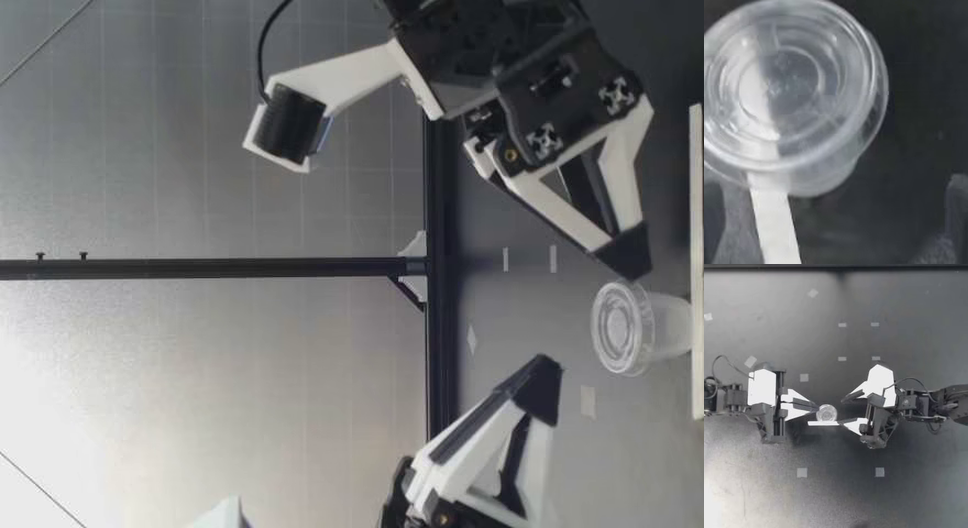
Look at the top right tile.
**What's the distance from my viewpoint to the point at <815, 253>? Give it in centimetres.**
18.0

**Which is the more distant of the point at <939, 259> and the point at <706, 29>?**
point at <706, 29>

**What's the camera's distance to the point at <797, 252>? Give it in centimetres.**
18.0

